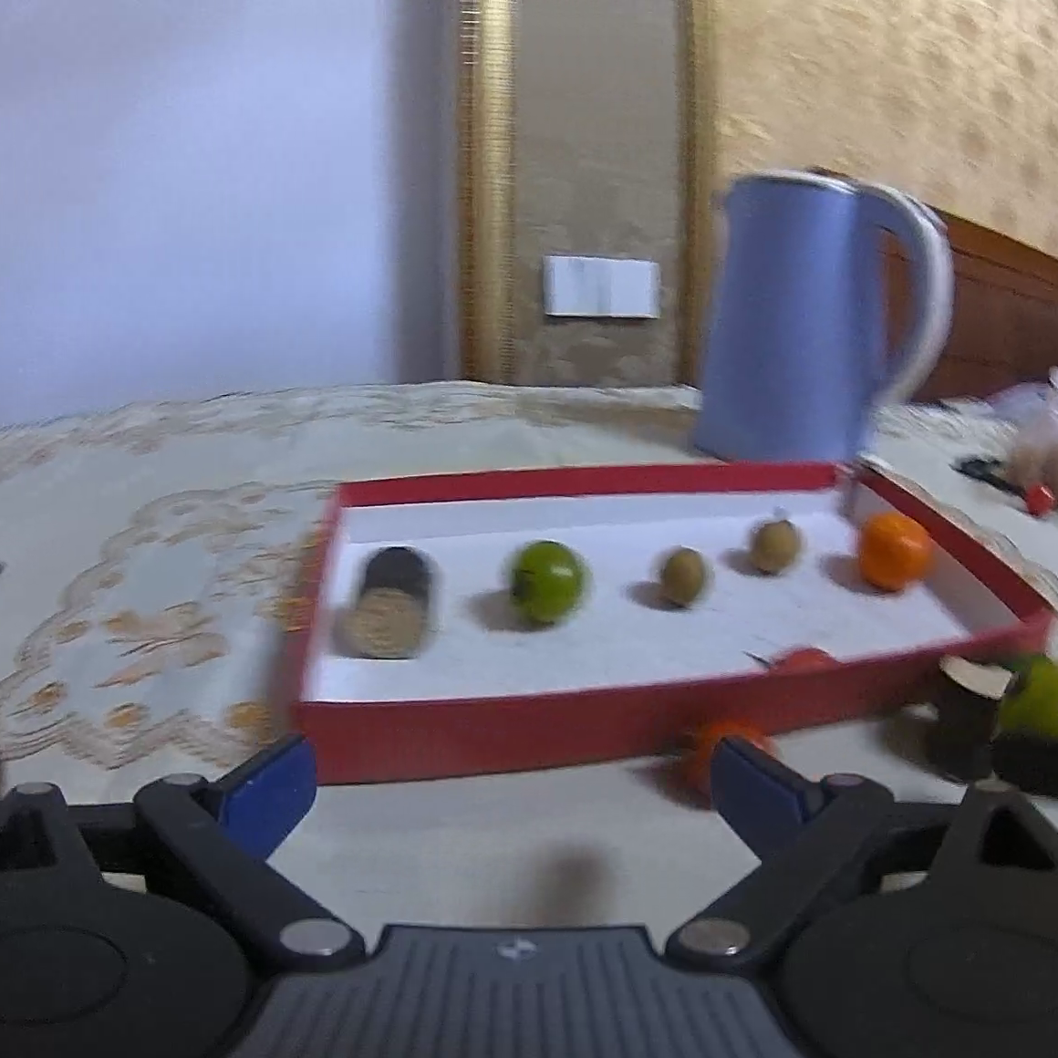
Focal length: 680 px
Left/right direction to push the red-walled tray at pixel column 376, row 718 to the green tomato at pixel column 547, row 578: right.
In this shot, the vertical image direction of the blue kettle with respect to the green tomato at pixel column 547, row 578 is up.
Horizontal move in the image needed to bring the blue kettle to the green tomato at pixel column 547, row 578: left.
The way the blue kettle must go, vertically in the frame, to land at the red-walled tray at pixel column 376, row 718 is down.
toward the green tomato at pixel column 547, row 578, the camera-relative depth direction for the blue kettle: closer
